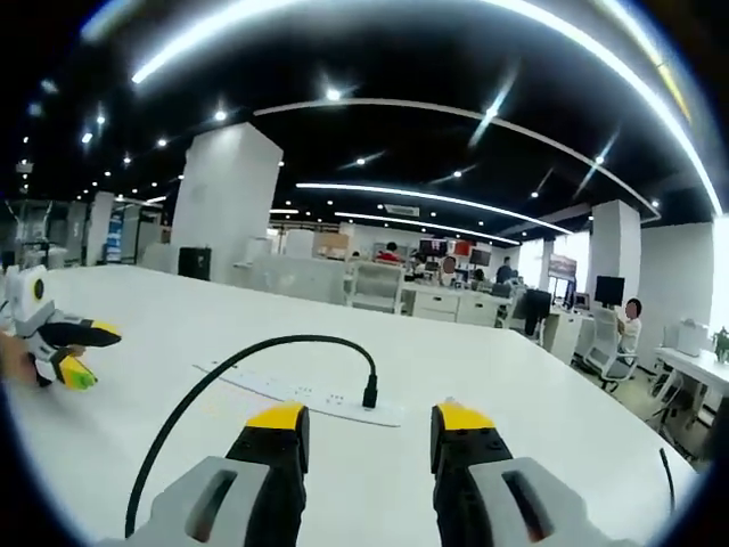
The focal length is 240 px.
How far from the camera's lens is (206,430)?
0.555 feet

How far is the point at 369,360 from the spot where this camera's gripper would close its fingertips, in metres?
0.132

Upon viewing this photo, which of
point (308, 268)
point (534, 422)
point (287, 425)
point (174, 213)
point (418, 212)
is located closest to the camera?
point (287, 425)

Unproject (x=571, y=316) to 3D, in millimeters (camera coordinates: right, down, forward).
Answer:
(2204, 294, 1918)

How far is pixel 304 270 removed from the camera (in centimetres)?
111.5

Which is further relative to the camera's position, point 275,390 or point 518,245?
point 518,245

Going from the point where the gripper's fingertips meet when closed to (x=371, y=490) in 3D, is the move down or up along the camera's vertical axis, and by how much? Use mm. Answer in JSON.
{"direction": "down", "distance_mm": 110}

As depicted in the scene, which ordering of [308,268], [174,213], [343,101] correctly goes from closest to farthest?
[308,268]
[343,101]
[174,213]

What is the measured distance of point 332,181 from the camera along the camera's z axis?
16.103 feet

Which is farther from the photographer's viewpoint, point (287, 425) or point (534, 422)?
point (534, 422)

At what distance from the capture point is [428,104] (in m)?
1.918

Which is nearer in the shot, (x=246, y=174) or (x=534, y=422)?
(x=534, y=422)

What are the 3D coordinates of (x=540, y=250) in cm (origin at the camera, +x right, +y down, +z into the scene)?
(414.4, -93.8, 467.3)

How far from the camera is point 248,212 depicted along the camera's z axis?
274.6cm

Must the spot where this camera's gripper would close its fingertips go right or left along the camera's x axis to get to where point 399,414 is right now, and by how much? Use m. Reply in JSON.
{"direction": "right", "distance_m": 0.027}

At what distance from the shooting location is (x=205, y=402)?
0.687ft

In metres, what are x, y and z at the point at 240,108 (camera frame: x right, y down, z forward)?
(-1.708, -2.425, 2.220)

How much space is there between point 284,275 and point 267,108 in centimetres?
256.1

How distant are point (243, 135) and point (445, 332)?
3.010 meters

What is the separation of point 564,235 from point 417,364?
21.018 feet

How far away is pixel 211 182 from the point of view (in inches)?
88.61

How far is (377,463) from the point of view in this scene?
0.181 m

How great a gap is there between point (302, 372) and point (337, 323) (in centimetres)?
31.2

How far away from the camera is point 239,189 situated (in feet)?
8.047

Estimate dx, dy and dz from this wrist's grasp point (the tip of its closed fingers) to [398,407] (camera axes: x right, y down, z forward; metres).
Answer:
(0.027, 0.097, 0.156)

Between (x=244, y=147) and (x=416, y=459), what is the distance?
321.9 cm

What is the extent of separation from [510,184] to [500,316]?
9.965ft
